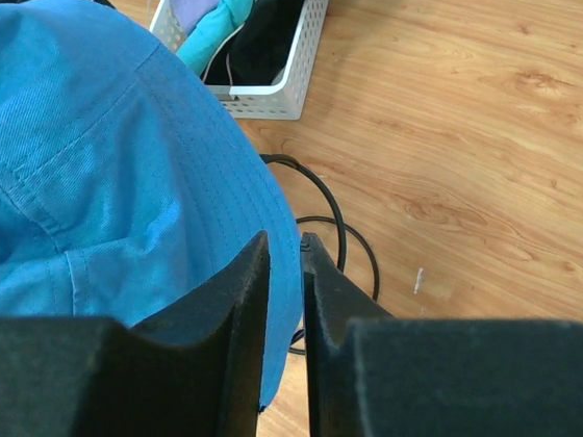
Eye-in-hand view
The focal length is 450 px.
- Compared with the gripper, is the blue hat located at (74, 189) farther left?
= yes
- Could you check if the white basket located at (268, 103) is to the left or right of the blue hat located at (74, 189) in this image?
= right
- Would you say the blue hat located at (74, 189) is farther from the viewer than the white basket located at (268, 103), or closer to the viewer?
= closer
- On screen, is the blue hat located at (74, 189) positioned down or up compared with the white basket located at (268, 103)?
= down
